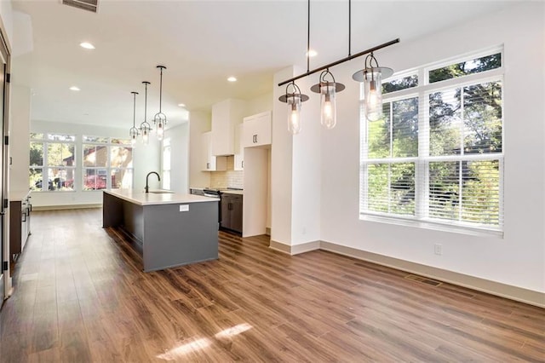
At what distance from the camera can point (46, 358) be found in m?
1.93

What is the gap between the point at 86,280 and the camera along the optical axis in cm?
336

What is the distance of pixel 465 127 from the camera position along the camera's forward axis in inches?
131

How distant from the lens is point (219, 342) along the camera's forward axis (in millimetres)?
2135

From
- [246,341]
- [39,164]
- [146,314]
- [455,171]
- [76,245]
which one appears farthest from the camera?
[39,164]

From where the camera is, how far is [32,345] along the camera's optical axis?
2.07m

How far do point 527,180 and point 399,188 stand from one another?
1354 millimetres

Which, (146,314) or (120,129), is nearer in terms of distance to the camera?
(146,314)

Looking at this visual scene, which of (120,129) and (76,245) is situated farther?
(120,129)

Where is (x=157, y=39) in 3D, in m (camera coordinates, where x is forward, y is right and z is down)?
(3.67, -1.45, -1.78)

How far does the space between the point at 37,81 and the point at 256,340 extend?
619 cm

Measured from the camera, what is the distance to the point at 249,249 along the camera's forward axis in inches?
191

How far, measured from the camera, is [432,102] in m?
3.63

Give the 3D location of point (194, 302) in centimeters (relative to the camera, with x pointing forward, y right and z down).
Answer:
(280, -75, 116)

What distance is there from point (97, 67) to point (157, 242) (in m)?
3.07

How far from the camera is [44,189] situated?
31.5ft

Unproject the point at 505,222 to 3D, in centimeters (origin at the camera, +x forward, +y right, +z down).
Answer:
(299, 238, 42)

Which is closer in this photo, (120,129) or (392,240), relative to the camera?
(392,240)

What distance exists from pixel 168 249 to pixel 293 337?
2257 millimetres

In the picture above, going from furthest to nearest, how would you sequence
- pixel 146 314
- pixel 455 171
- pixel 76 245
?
1. pixel 76 245
2. pixel 455 171
3. pixel 146 314

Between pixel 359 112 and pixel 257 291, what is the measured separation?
2.89 m

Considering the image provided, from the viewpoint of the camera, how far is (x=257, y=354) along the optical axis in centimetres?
201

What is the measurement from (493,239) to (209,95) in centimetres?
541
